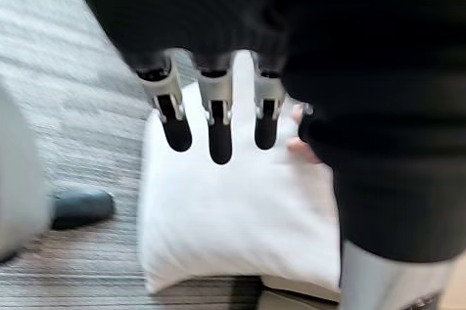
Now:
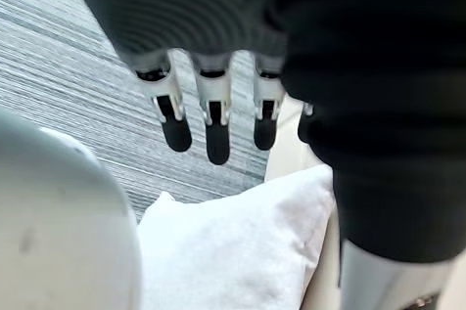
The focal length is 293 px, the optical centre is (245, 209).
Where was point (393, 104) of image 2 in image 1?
on the gripper
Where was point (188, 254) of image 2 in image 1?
hidden
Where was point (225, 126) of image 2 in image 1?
on the gripper
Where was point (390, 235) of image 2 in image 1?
on the gripper
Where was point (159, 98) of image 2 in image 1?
on the gripper
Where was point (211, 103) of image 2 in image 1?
on the gripper
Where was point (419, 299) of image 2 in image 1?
on the gripper
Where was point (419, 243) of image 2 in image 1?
on the gripper
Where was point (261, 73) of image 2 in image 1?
on the gripper
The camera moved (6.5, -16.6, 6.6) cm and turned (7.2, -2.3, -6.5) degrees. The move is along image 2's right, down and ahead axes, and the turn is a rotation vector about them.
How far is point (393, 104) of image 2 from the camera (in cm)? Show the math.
Match in image 1: it moves with the camera, so can't triangulate
Depth ≈ 4.9 cm
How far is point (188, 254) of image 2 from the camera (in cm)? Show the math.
Match in image 1: hidden, so can't triangulate
Depth ≈ 37.0 cm
